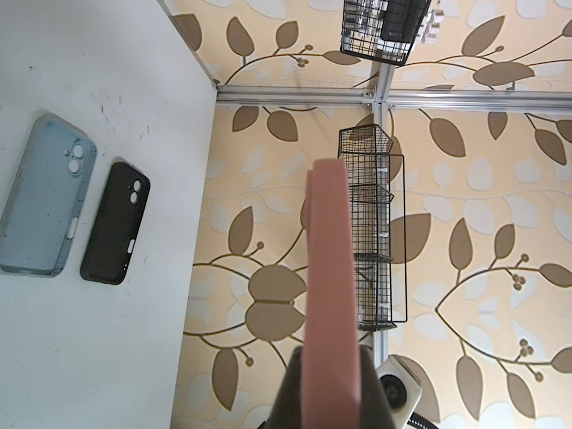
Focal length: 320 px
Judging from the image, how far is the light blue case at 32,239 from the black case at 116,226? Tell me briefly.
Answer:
~118 mm
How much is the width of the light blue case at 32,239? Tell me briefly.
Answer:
Somewhere near 72 mm.
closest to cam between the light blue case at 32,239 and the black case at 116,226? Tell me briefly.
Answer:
The light blue case is closer.
